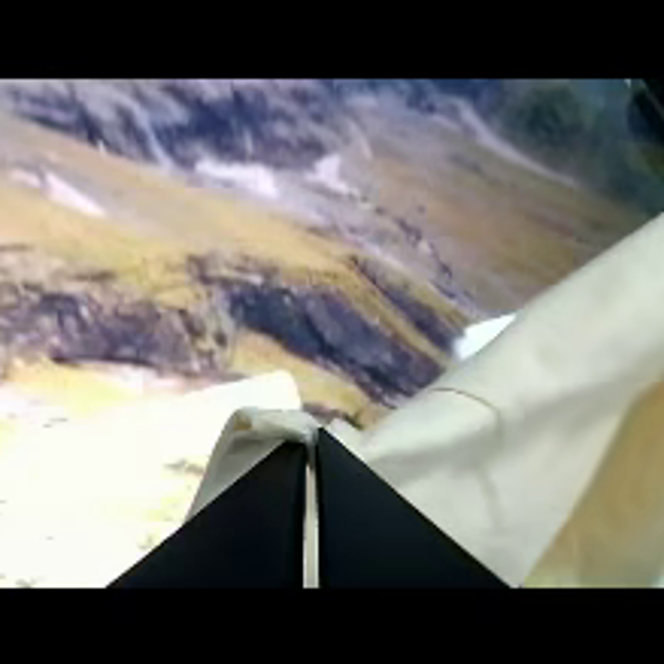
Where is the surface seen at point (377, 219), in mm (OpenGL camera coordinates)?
(46, 113, -739)

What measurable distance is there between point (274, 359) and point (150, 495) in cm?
15.9

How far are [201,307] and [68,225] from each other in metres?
0.127

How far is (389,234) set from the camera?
28.99 inches

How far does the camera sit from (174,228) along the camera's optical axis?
633 millimetres

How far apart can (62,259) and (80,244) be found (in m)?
0.020

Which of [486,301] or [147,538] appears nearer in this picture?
[147,538]

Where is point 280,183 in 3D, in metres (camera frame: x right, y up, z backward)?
(-0.050, 0.144, -0.707)

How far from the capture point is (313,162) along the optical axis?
73.7cm

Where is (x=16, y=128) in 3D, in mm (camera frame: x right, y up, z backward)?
(-266, 172, -610)

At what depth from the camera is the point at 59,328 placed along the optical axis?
54.9 cm

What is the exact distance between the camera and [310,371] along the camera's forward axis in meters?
0.631

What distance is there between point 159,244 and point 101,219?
51 mm

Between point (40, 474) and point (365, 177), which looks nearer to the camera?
point (40, 474)

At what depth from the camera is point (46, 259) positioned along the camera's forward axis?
22.60 inches

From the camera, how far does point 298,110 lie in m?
0.761

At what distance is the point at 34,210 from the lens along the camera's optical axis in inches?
22.97

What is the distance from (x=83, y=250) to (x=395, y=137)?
1.227 feet

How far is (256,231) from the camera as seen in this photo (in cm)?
67.0

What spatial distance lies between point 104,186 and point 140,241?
2.33 inches
